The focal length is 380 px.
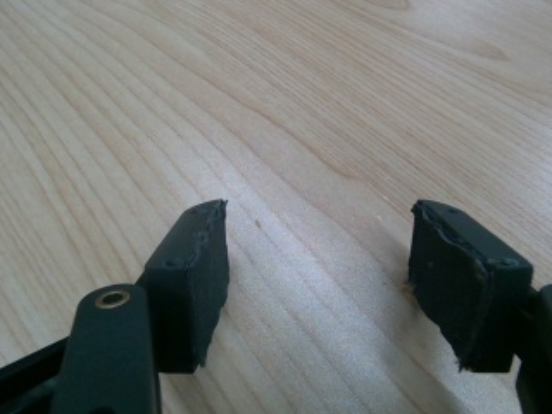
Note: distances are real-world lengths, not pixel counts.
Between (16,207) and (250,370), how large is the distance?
92 mm

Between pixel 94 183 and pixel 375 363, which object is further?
pixel 94 183

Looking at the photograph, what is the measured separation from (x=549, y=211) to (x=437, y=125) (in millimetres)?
47

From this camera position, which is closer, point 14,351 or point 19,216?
point 14,351

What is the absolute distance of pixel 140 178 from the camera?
12.8 centimetres

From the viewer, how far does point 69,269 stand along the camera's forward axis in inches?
4.39

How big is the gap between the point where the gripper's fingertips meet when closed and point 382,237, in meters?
0.02

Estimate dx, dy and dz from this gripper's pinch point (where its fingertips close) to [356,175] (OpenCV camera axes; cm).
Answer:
(1.4, -1.7, 1.4)

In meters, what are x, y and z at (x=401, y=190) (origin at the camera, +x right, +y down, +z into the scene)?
(0.041, -0.005, 0.122)

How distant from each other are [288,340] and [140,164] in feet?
0.25

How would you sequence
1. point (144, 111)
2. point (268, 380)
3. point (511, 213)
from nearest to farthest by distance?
1. point (268, 380)
2. point (511, 213)
3. point (144, 111)

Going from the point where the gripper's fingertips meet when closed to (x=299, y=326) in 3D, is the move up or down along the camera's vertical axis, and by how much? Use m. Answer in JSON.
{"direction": "down", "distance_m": 0.026}

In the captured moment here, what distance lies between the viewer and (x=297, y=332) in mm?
100

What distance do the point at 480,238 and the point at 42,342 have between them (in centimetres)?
11.0

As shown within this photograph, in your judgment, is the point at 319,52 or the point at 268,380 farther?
the point at 319,52

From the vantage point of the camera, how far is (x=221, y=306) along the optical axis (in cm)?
9.8

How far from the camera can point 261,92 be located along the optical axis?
5.81 inches

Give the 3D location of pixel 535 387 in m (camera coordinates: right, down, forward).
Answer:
(0.043, 0.030, 0.061)

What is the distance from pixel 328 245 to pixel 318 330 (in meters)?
0.03

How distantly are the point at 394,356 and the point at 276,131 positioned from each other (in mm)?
83

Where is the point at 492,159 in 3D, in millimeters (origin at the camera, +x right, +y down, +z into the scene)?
(76, -17, 128)

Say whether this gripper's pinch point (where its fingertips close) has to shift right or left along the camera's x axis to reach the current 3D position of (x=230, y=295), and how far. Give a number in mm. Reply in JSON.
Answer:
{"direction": "left", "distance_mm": 26}

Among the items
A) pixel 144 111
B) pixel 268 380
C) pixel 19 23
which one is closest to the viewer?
pixel 268 380

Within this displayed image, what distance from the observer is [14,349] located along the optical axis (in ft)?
0.33

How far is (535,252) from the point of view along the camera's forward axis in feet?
0.36

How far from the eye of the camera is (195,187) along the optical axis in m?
0.12

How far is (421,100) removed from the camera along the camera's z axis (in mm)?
143
